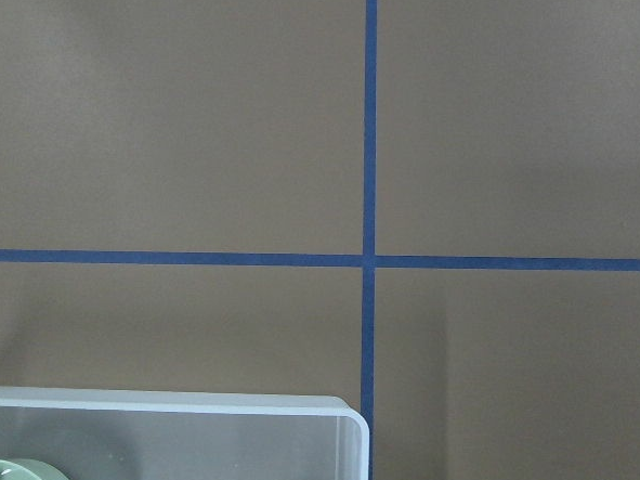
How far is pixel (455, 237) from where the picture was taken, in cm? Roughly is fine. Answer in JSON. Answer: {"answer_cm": 41}
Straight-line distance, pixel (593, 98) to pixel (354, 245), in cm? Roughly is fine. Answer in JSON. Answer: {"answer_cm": 24}
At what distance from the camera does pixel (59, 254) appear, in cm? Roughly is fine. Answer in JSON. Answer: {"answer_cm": 41}
